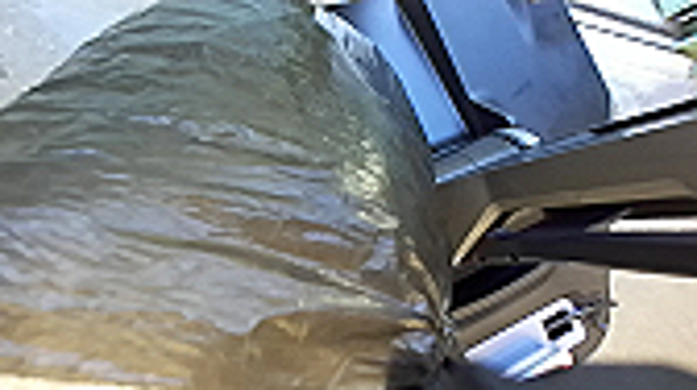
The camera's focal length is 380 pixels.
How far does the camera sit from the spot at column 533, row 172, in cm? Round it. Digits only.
23
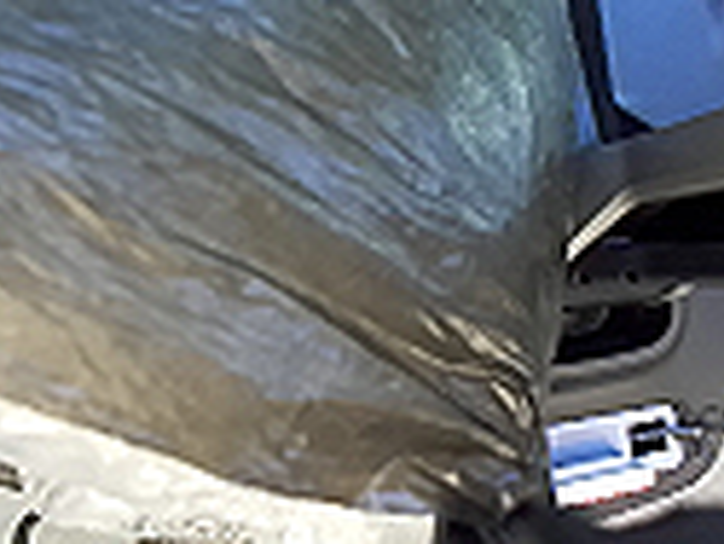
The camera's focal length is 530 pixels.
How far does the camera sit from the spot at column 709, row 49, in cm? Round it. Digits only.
52
